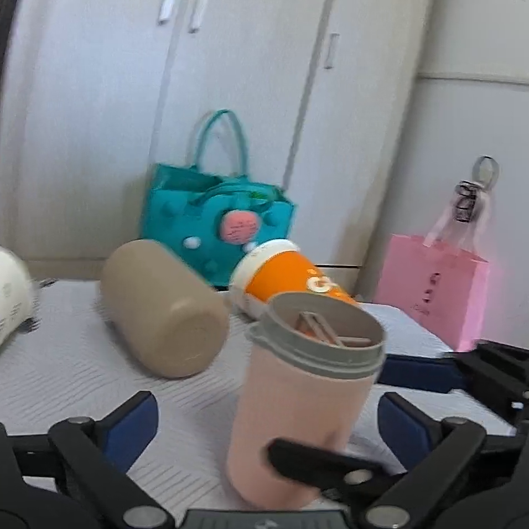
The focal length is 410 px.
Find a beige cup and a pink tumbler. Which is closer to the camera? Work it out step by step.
Beige cup: pixel (170, 317), depth ~ 26.5 cm
Pink tumbler: pixel (318, 350), depth ~ 16.2 cm
Comparison: 16.2 < 26.5
Closer: pink tumbler
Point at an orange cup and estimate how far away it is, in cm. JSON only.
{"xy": [275, 268], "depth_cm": 37.0}
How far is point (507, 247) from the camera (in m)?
0.799
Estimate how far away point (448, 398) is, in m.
0.353
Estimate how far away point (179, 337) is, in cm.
27.4
